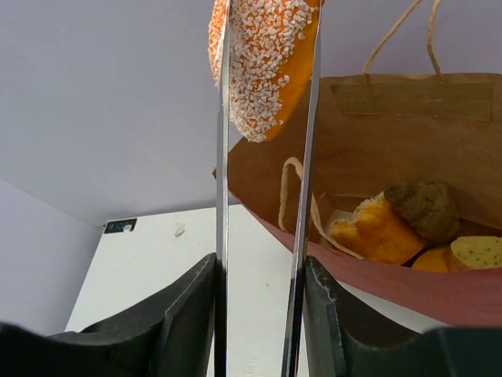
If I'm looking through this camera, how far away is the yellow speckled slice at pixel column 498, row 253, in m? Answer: Around 0.394m.
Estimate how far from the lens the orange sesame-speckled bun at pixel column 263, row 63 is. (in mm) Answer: Looks like 143mm.
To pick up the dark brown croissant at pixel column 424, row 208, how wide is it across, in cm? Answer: Roughly 8.2cm.
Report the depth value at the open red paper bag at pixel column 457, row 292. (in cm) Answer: Close to 26.4cm.
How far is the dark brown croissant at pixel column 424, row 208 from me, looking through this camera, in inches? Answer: Close to 15.7in.
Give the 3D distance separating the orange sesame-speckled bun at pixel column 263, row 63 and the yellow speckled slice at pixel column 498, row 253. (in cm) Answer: approx 36.9cm
